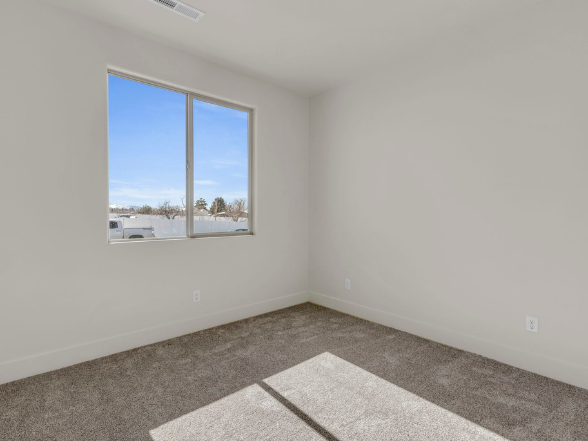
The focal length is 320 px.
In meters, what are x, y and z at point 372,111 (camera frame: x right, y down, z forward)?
(0.84, -1.17, 3.49)

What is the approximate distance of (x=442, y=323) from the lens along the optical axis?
9.70 ft

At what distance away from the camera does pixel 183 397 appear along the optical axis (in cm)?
205

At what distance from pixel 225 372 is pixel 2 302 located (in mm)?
1602

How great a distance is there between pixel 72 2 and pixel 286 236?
9.48ft

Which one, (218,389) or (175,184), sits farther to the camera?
(175,184)

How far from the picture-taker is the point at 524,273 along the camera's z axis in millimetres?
2468

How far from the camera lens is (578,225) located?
2237 millimetres

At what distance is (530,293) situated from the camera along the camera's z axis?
8.00 feet

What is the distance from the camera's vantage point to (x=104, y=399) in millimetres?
2008

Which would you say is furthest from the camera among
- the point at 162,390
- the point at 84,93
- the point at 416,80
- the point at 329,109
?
the point at 329,109

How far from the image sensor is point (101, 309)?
8.55 feet

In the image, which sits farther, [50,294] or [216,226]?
[216,226]

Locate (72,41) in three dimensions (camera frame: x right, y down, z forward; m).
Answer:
(-1.68, -1.36, 2.44)

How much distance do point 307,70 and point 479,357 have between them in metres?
3.13

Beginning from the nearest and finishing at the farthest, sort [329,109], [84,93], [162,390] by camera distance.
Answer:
[162,390] → [84,93] → [329,109]

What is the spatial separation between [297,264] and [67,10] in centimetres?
327

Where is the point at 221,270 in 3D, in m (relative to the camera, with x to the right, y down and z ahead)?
(-0.76, 0.53, 3.40)

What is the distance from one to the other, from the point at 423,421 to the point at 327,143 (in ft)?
9.91

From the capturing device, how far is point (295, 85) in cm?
384

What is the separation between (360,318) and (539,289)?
172 cm

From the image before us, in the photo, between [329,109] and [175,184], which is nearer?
[175,184]

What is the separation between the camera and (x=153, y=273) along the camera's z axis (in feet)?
9.51
